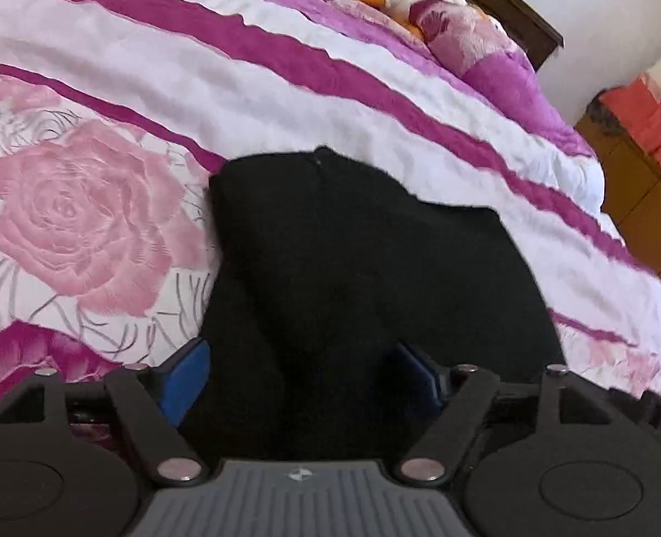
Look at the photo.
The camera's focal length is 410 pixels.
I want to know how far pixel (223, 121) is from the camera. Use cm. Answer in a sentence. The camera is separated from pixel (223, 121) by 27.5 cm.
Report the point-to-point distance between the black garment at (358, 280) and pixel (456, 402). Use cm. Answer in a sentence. The distance of the black garment at (358, 280) from pixel (456, 402) is about 11.0 cm.
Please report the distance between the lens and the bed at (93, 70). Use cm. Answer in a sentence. In camera coordinates, the bed at (93, 70) has a depth of 23.6 cm.
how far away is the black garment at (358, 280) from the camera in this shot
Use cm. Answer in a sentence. The estimated depth of the black garment at (358, 280) from the camera is 19.1 cm.
